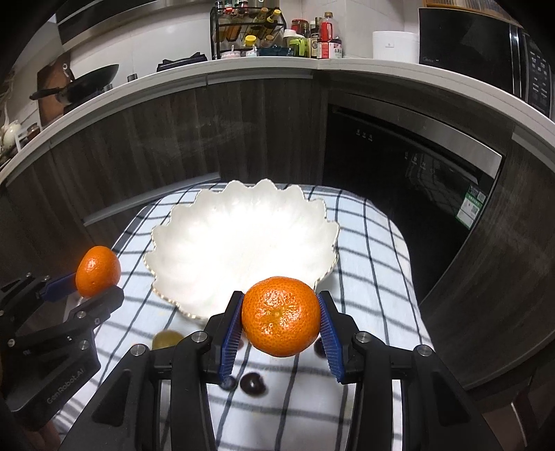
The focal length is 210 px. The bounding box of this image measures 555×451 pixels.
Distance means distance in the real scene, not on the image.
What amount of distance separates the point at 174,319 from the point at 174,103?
1.944 feet

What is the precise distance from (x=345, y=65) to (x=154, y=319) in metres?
0.741

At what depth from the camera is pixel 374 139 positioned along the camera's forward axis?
20.27 inches

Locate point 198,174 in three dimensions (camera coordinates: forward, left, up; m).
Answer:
(0.681, 0.288, 0.223)

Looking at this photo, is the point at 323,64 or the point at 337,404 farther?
the point at 323,64

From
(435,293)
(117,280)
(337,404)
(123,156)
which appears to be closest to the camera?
(117,280)

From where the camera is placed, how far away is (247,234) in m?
0.383

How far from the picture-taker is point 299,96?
0.625 metres

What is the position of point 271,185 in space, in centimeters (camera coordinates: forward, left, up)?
(39.5, 1.8, 10.0)

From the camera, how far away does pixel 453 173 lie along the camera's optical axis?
1.058ft

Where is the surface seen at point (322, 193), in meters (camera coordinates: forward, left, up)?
(0.482, -0.096, 0.105)

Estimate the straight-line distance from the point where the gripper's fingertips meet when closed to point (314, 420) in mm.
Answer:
166

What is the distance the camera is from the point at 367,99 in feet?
1.531

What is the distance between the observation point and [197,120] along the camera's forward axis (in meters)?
0.560

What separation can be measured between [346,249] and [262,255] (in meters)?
0.143

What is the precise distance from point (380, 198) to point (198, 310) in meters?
0.564

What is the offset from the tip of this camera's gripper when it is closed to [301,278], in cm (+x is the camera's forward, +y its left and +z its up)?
(17.1, -2.8, -2.0)

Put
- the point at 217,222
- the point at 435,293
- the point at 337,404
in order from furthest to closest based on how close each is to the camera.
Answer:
the point at 435,293
the point at 217,222
the point at 337,404

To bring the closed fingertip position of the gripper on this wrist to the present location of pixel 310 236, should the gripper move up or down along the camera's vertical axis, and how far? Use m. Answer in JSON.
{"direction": "up", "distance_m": 0.041}

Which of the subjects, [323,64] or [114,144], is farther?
[323,64]

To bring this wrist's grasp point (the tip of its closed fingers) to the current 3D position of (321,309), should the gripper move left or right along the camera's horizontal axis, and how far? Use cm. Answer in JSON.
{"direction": "right", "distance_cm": 1.9}

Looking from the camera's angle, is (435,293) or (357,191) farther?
(357,191)

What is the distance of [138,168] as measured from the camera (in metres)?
0.566

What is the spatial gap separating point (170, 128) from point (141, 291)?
0.507m

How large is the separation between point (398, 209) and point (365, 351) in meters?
0.563

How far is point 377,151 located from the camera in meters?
0.524

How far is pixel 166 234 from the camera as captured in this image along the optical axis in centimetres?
32.1
